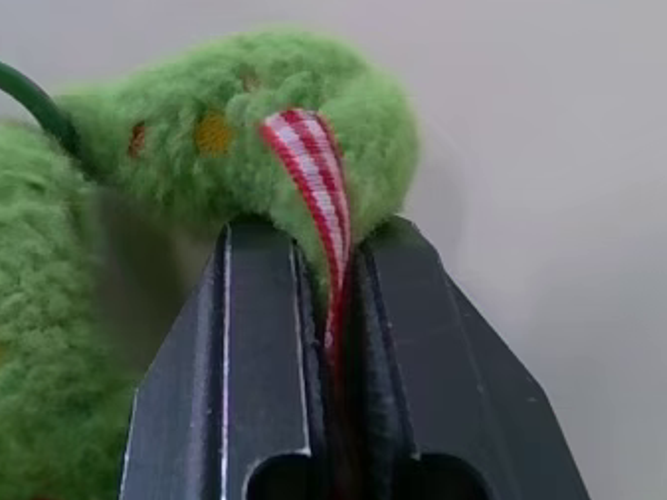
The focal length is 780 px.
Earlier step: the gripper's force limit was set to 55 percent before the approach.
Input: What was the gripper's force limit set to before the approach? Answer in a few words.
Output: 55 percent
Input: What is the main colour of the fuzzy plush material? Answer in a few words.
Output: Green
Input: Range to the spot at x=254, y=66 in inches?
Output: 3.6 inches
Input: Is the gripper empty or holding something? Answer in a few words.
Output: Holding something
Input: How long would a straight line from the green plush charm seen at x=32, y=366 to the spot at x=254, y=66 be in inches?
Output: 1.7 inches
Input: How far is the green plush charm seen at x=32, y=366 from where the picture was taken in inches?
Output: 3.0 inches
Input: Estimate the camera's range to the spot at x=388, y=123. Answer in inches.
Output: 3.6 inches
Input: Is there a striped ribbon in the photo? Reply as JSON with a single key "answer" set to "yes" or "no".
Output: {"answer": "yes"}
